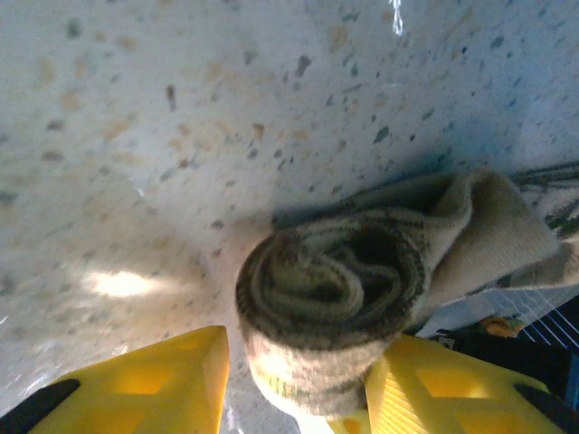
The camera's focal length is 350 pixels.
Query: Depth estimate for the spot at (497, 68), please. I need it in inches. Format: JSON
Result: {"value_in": 3.0}
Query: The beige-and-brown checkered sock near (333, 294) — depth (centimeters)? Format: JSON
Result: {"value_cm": 7.4}
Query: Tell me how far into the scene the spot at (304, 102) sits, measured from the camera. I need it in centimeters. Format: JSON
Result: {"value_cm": 6.1}
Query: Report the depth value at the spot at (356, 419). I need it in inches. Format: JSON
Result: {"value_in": 4.0}
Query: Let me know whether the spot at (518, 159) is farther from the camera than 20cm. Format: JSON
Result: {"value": false}
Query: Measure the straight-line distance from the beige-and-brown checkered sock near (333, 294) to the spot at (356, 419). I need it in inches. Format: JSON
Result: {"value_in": 2.1}
